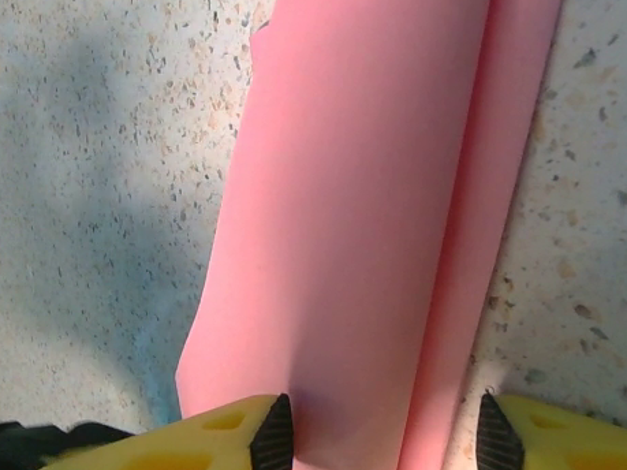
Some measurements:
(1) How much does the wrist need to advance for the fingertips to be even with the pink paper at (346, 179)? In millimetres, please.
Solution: 22
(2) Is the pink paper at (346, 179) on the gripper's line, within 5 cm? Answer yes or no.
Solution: Yes.
